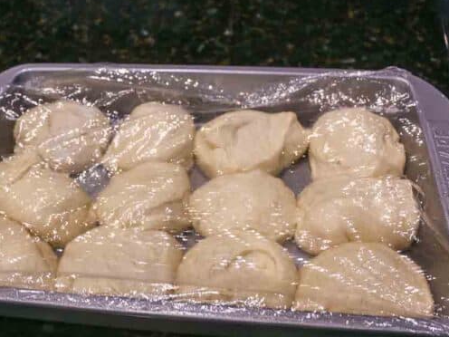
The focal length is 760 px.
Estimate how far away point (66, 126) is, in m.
0.57
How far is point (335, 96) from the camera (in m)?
0.57
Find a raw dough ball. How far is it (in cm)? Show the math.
Pixel: (365, 282)
Edges: (300, 276), (428, 287)
Size in pixels = sqrt((428 - 300)^2 + (287 - 276)^2) = 128 px
Real size: about 7.7 cm
Depth = focal length * real size / size in pixels = 760 * 7.7 / 128 = 45.7 cm
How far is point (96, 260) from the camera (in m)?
0.48
